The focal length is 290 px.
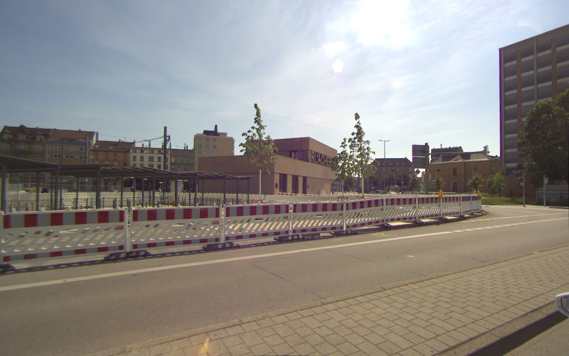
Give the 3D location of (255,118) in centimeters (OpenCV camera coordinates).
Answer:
(-163, -313, 1539)

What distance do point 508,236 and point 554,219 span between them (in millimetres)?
7242

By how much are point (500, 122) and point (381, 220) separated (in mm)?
85623

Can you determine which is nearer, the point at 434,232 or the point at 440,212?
the point at 434,232

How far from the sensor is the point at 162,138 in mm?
27400

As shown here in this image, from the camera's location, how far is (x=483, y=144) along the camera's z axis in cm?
3245

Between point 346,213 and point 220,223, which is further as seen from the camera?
point 346,213

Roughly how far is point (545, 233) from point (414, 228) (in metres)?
3.69

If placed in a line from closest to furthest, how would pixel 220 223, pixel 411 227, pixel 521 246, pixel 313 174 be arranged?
pixel 521 246
pixel 411 227
pixel 220 223
pixel 313 174

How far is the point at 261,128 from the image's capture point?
15.4 meters

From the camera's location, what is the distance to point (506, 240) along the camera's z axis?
7.82 meters

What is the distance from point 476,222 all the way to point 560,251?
697cm

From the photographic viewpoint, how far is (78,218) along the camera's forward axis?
6138mm

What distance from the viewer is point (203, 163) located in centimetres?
3045

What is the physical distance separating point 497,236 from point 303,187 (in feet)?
87.2

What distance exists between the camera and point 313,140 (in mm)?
37353

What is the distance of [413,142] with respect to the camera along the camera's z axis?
30427 mm

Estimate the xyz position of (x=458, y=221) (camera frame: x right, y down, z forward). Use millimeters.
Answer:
(7629, 1741, 12930)

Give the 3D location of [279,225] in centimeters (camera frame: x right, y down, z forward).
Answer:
(-27, 159, 1063)

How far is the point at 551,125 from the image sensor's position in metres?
45.3

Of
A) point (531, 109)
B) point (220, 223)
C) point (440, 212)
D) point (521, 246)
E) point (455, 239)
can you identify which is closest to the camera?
point (521, 246)

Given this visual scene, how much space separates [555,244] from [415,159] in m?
25.1

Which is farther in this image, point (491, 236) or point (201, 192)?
point (201, 192)
